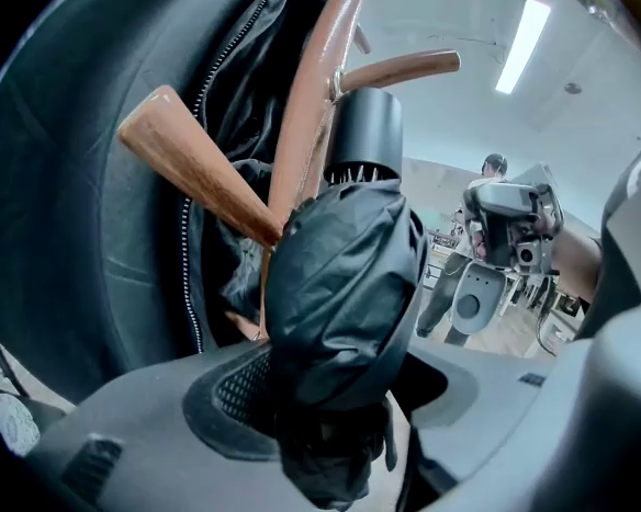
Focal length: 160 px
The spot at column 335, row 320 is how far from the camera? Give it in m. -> 0.07 metres.
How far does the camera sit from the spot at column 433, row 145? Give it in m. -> 2.19 metres.
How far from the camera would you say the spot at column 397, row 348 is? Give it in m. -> 0.07 metres.
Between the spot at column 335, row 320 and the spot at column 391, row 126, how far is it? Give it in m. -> 0.12 metres.
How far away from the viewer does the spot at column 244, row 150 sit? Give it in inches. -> 4 inches.
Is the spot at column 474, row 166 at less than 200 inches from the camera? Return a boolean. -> True
